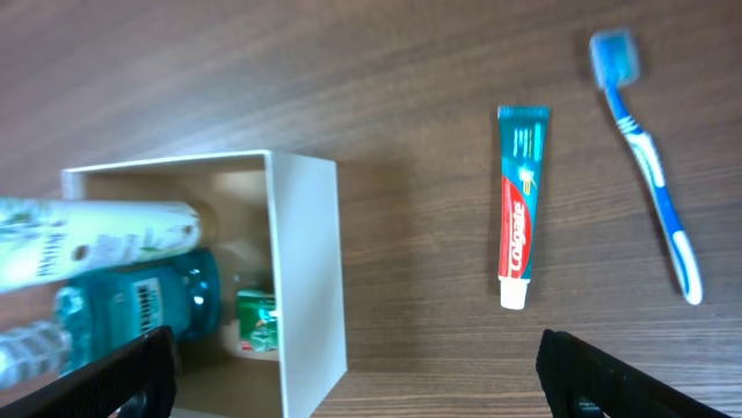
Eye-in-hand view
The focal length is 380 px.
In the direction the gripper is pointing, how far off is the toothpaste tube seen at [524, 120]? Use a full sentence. Looking down the gripper's axis, the fingertips are behind the toothpaste tube seen at [524, 120] by 20.1 centimetres.
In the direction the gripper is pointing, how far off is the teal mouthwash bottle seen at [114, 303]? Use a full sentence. Looking down the gripper's axis, the fingertips are behind the teal mouthwash bottle seen at [114, 303] by 13.3 centimetres.
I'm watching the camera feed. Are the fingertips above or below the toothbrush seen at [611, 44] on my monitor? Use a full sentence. The fingertips appear below the toothbrush seen at [611, 44] in the image.
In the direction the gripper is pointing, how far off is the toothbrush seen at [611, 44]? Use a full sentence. Looking down the gripper's axis, the fingertips are behind the toothbrush seen at [611, 44] by 20.1 centimetres.
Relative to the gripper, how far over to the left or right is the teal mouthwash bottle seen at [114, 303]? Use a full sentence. To line the gripper up with the teal mouthwash bottle seen at [114, 303], it needs to move 17.5 centimetres left.
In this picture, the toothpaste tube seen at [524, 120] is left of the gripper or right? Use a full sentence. To line up with the toothpaste tube seen at [524, 120], the gripper must shift right.
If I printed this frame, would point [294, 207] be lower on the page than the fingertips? No.
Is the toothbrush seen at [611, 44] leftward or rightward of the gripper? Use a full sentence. The toothbrush seen at [611, 44] is positioned to the gripper's right.
